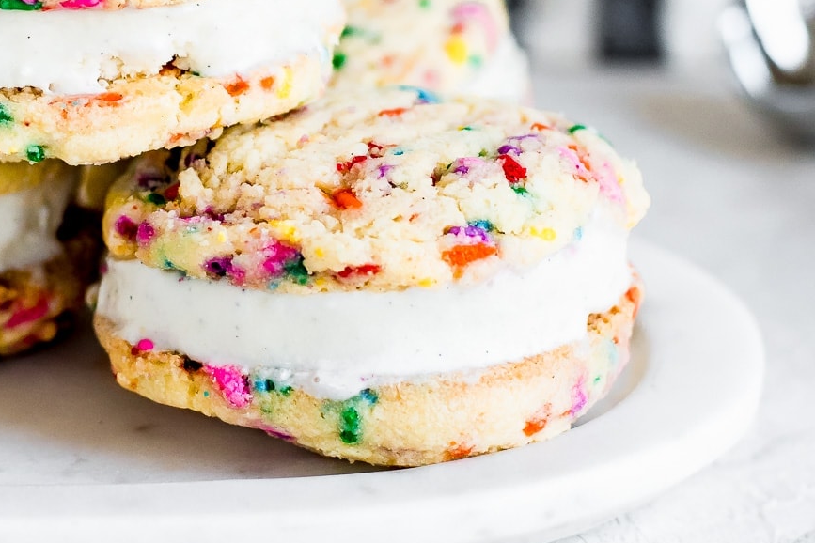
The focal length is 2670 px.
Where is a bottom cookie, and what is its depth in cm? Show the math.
Position in the image: (399, 404)
Opposite edges: (120, 384), (607, 389)
Span in pixels = √((607 − 120)² + (389 − 384)²) = 487 px
Physical span ≈ 6.6 cm
Distance from the camera = focal length × physical span ÷ span in pixels = 2670 × 6.6 ÷ 487 = 36.2 cm
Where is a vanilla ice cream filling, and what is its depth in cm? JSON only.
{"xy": [65, 36], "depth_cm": 37.0}
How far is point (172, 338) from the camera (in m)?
0.37
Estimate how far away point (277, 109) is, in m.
0.38
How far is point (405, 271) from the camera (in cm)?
35.4
